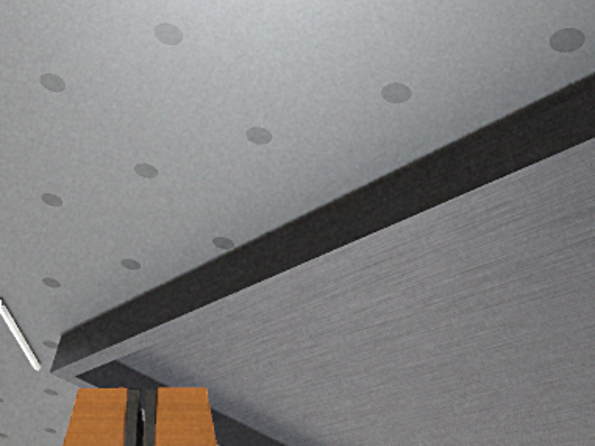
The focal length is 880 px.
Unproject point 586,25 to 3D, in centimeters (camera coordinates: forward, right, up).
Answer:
(18.7, 5.8, 4.0)

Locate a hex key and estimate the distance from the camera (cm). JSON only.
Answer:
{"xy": [5, 315], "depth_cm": 33.2}

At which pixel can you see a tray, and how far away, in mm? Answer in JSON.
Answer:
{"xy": [505, 326], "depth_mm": 285}

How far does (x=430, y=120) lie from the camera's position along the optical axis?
21.6 cm

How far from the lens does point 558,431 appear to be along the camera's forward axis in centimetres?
34.3

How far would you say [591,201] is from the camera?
0.228 meters

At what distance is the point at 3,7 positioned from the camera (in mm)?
202

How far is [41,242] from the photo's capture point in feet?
0.946

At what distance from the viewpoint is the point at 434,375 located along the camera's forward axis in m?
0.319

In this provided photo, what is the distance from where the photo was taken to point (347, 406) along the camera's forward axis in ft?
1.160

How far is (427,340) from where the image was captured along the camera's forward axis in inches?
11.79
